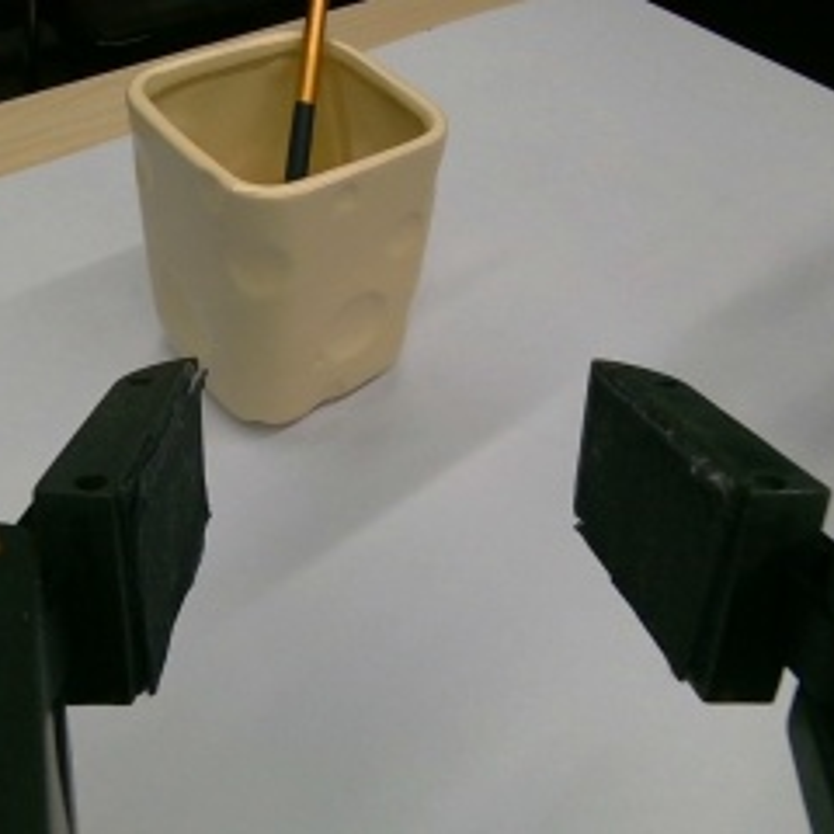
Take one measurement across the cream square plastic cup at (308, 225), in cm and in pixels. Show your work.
True span ≈ 9.7 cm
Opposite edges: (147, 242), (430, 213)
Apparent span = sqrt((430 - 147)^2 + (242 - 213)^2) = 284 px
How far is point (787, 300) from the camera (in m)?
0.363
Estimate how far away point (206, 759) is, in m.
0.215
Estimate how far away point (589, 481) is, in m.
0.106
